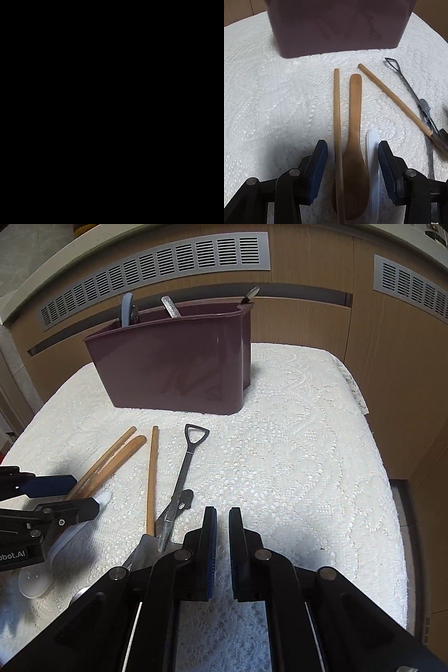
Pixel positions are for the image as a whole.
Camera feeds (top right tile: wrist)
The wooden spoon at pixel (354, 134) lies at roughly 13.4 cm from the camera.
Depth comparison of the maroon utensil holder at pixel (339, 15) and the spot at pixel (394, 43): the farther is the spot at pixel (394, 43).
The actual distance between the wooden spoon at pixel (354, 134) and the spot at pixel (394, 43) is close to 15.0 cm.
Of the white tablecloth at pixel (241, 98) and the spot at pixel (243, 0), the one farther from the camera is the spot at pixel (243, 0).
The estimated distance from the white plastic spoon at pixel (372, 183) to the metal shovel-handled spoon at pixel (414, 94) is 11.2 cm.
